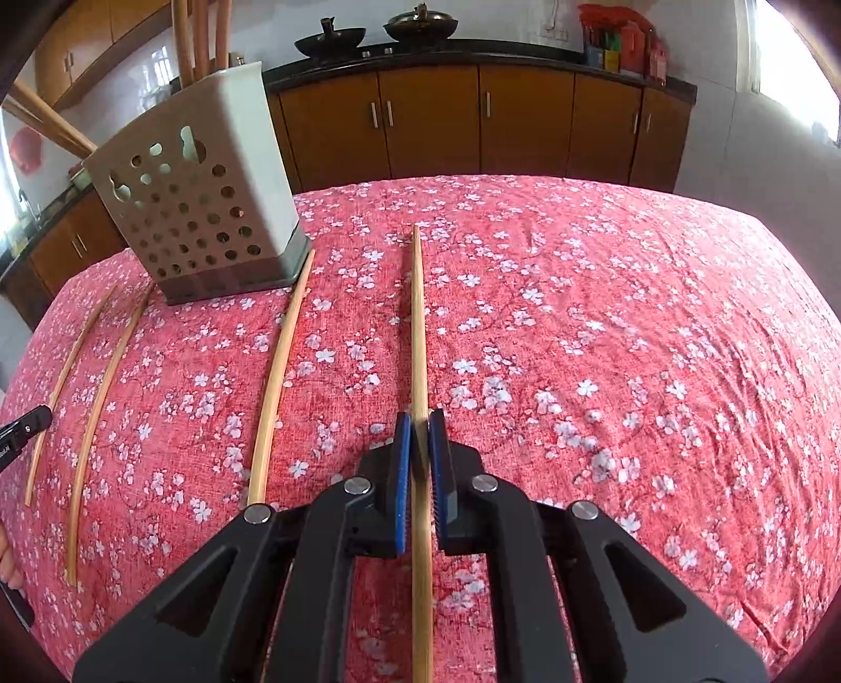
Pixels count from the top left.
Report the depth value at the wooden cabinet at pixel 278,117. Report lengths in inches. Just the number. 36.5
